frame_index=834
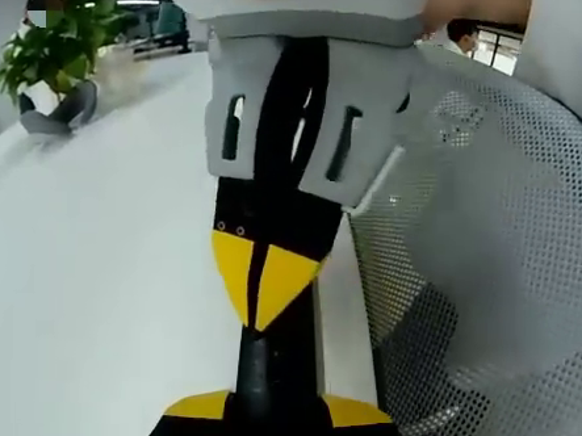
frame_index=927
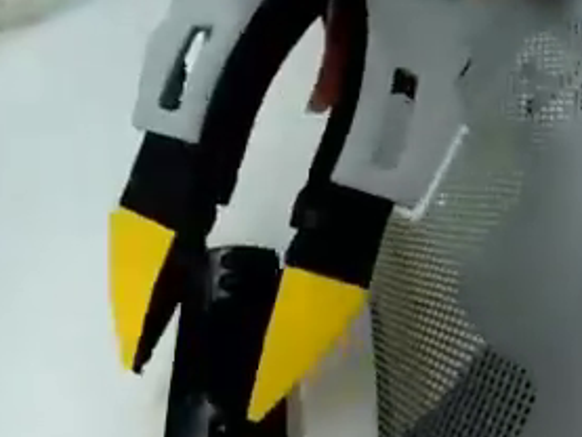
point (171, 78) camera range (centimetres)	12
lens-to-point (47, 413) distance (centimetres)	13
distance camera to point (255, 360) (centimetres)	14
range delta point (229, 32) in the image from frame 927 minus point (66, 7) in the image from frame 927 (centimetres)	-44
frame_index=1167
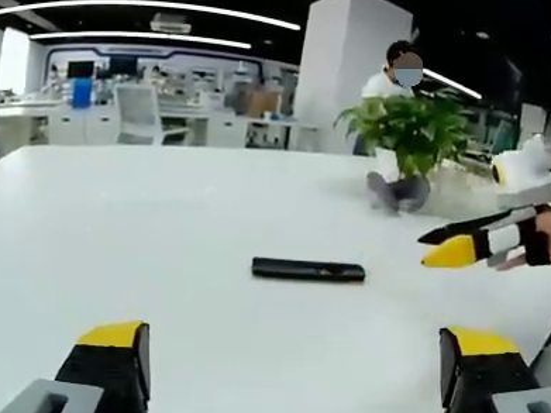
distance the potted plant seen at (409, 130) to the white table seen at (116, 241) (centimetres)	67
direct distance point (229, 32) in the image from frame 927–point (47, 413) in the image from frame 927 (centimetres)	14
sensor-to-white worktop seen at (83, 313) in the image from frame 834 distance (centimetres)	14
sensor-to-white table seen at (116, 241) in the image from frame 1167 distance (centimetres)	40
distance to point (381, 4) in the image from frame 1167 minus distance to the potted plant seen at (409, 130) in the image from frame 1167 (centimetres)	158
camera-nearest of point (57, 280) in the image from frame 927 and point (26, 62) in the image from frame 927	point (57, 280) in the image from frame 927
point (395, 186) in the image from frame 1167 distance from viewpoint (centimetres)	71
